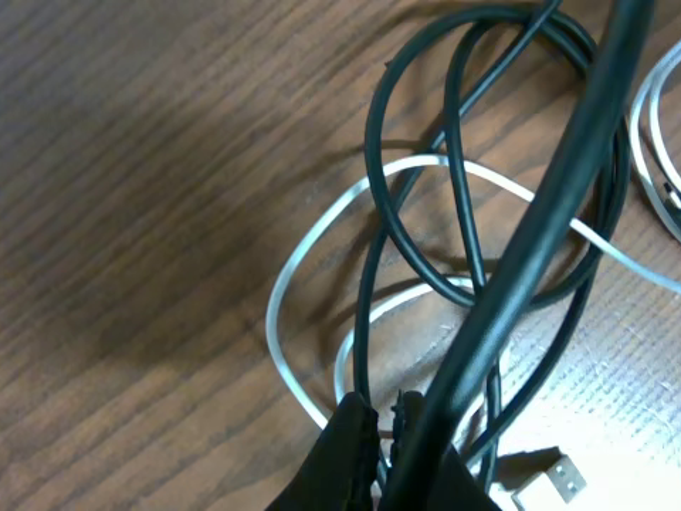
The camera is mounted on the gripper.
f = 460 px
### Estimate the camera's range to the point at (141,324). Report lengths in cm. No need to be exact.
16

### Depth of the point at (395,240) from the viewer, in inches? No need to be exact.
6

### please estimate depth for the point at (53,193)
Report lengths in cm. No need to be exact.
16

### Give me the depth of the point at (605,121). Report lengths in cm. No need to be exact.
5

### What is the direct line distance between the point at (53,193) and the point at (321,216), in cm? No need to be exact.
9

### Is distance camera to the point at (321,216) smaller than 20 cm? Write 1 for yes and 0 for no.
1

